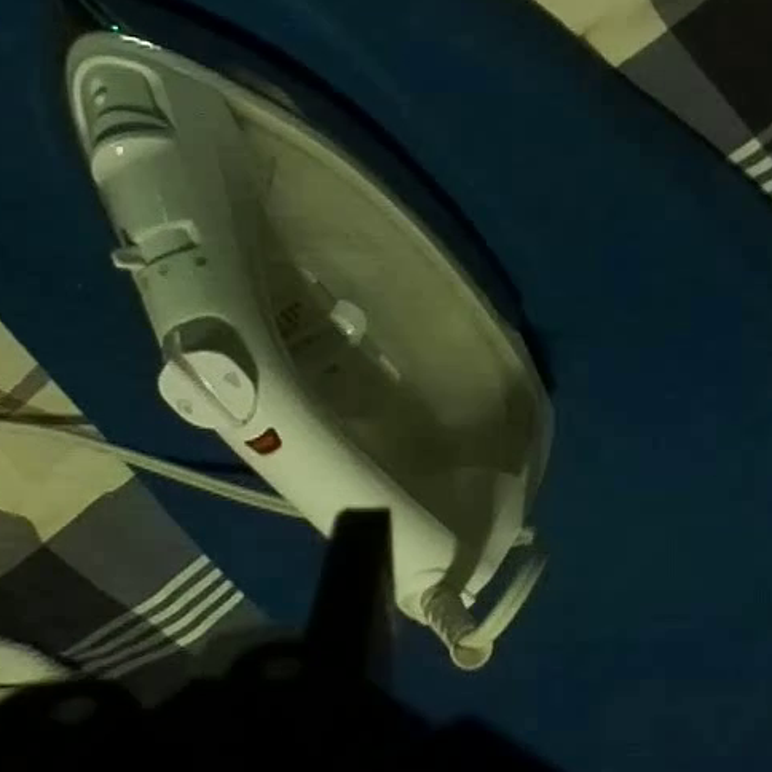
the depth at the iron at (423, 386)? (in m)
0.460 m
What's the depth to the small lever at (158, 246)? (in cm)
36.7 cm
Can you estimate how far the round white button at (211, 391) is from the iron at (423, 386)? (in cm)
11.8 cm
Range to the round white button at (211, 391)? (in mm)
358 mm
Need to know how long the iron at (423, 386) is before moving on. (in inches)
8.9 in
